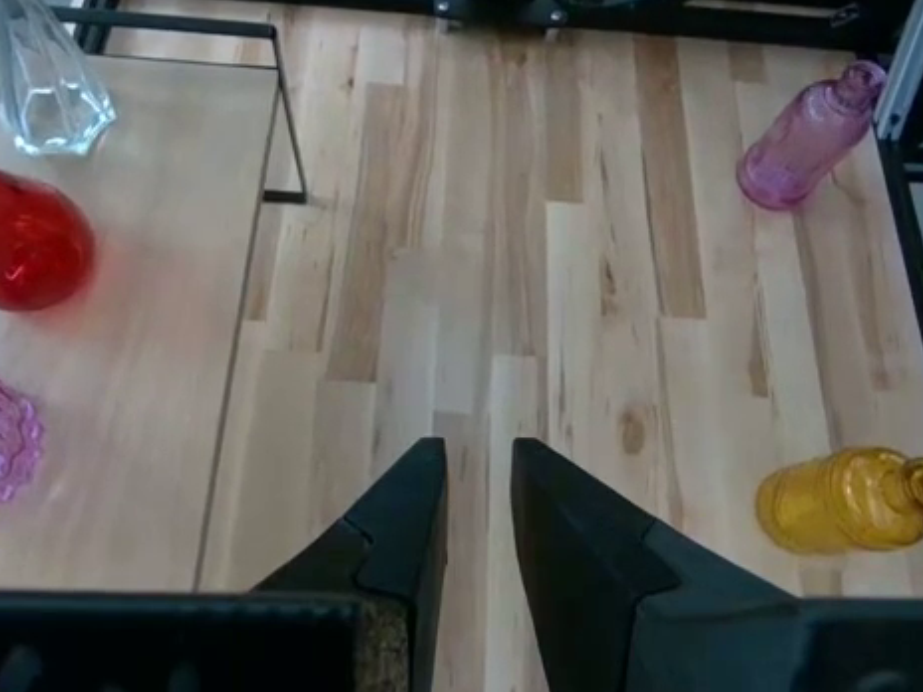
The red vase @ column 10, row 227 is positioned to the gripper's left.
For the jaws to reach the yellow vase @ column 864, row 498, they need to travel 25.1 cm to the right, 15.6 cm down and 23.5 cm forward.
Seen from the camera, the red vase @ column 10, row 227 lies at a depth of 30.3 cm.
